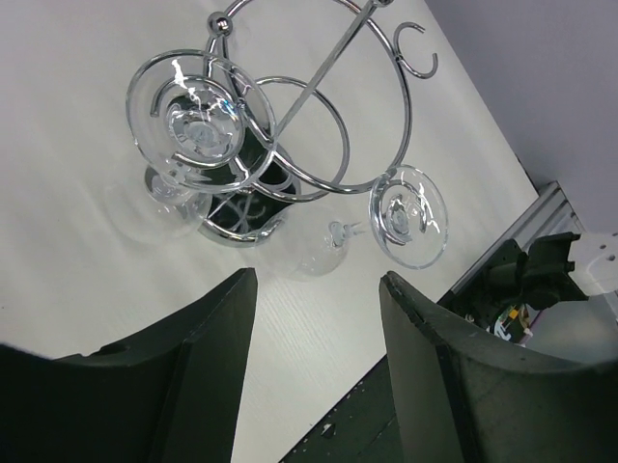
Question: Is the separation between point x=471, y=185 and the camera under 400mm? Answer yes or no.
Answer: No.

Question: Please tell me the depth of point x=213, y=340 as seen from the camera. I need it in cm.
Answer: 9.4cm.

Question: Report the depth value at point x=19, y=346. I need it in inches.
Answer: 12.8in.

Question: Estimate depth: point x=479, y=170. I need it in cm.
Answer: 66.2cm.

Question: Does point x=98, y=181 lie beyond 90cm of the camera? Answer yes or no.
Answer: No.

